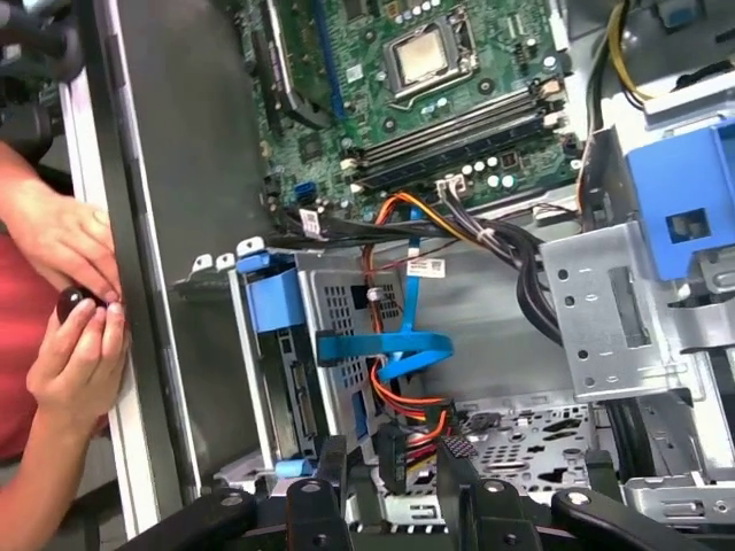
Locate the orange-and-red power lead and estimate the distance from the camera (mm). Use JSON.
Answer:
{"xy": [402, 408], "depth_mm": 261}

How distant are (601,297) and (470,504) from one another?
96 millimetres

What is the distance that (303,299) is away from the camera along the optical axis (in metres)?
0.235

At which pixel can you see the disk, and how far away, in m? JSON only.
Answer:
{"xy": [287, 383], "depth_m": 0.234}

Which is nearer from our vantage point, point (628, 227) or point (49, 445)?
point (628, 227)

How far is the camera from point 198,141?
331mm

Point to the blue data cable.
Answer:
[373, 343]

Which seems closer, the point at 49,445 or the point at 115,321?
the point at 115,321

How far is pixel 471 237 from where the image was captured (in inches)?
10.81

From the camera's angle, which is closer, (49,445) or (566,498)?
(566,498)

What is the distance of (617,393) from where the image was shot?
163mm

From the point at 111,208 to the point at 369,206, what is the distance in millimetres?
181

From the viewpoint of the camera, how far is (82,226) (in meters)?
0.486

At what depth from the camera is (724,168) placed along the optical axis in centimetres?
14.0

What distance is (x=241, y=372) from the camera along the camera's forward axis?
12.65 inches

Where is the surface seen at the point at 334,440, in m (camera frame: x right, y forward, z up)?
(-0.010, 0.149, -0.052)

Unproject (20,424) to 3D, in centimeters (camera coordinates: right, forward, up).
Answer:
(-46.7, 60.8, -19.2)

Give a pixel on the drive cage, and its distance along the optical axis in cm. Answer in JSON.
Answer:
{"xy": [345, 310], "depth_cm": 26.9}

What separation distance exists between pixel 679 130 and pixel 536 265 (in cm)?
9.6

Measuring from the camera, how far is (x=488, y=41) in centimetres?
32.1

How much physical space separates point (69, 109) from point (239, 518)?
0.619 metres
